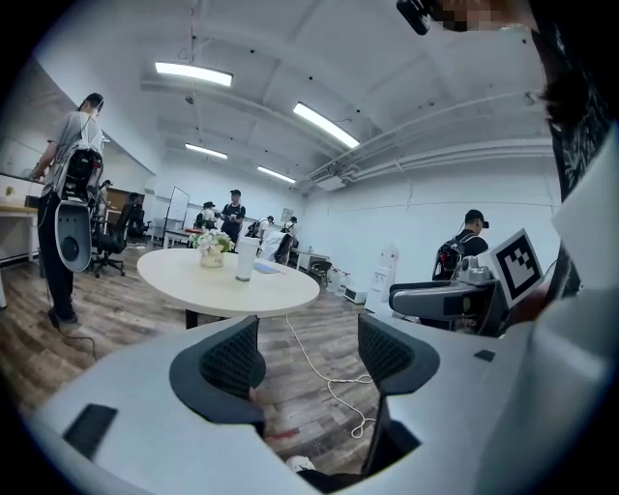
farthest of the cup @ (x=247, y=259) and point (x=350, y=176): point (x=350, y=176)
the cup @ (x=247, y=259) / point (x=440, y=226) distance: 9.8 ft
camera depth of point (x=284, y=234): 5.5 ft
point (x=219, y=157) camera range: 13.8 ft
